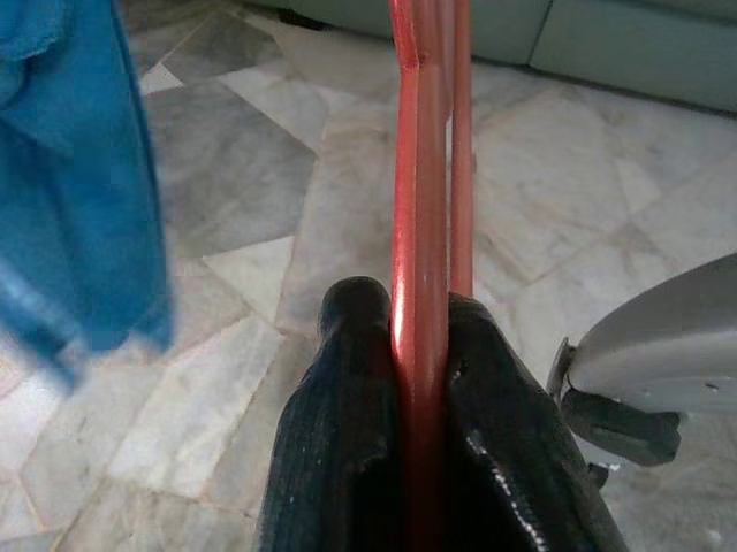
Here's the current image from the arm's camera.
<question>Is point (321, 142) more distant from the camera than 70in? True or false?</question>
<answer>false</answer>
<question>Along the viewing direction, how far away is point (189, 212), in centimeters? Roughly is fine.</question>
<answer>I'd say 89cm.</answer>
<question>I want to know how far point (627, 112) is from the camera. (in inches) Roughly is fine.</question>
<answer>Estimated at 39in.</answer>
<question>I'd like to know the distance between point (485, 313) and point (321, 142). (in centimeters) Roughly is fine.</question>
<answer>About 93cm, straight-line.</answer>
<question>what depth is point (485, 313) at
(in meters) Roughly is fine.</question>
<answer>About 0.08m from the camera.</answer>
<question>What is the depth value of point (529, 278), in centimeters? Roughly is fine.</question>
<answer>Its depth is about 83cm.</answer>
